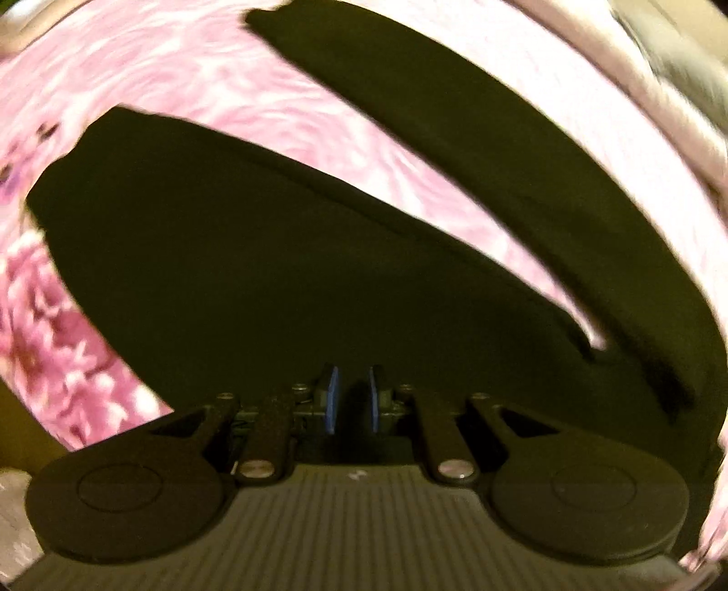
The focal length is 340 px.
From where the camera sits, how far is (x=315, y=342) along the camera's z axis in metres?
0.184

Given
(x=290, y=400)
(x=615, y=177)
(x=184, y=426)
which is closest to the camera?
(x=184, y=426)

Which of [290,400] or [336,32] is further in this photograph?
[336,32]

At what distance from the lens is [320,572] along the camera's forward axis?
37mm

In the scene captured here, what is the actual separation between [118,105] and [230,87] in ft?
0.336

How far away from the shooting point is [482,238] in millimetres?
243

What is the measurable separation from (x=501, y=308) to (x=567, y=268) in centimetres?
11.6

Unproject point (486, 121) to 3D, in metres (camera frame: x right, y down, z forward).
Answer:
(0.118, -0.169, 0.285)

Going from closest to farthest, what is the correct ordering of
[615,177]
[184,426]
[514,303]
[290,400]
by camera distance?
[184,426] < [290,400] < [514,303] < [615,177]

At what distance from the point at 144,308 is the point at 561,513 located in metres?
0.204

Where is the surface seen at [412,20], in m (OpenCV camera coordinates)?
(0.059, -0.340, 0.316)

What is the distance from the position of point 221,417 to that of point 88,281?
0.518 ft

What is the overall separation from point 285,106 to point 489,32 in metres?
0.350

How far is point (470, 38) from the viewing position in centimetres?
33.3

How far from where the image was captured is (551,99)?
0.336 meters

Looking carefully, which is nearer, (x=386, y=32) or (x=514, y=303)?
(x=514, y=303)

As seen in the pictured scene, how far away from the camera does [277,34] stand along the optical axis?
0.852 feet

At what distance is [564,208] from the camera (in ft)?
0.912

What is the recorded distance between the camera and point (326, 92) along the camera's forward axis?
0.250m

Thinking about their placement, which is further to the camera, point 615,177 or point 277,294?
point 615,177

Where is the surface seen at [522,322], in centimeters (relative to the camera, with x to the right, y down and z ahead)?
(9.5, 1.6, 19.1)

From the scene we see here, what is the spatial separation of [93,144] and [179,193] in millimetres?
103

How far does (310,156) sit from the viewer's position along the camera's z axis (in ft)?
0.746
